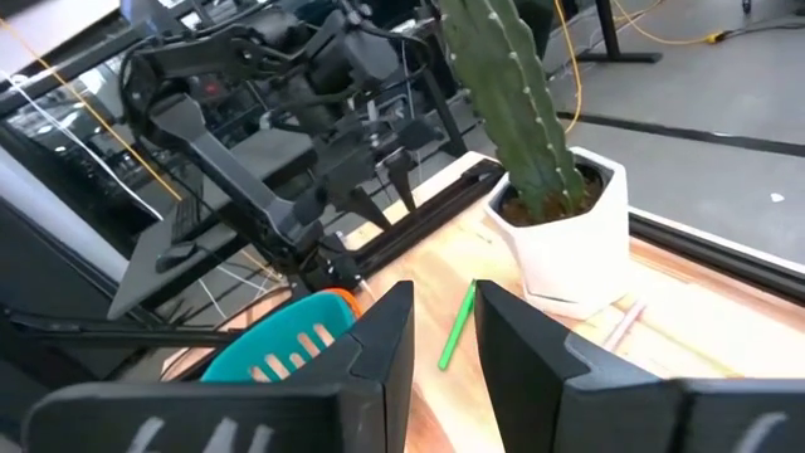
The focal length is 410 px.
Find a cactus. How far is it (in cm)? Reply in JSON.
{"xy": [487, 35], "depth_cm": 31.1}
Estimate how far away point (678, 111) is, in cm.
213.7
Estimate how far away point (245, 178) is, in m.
0.612
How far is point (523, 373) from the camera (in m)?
0.073
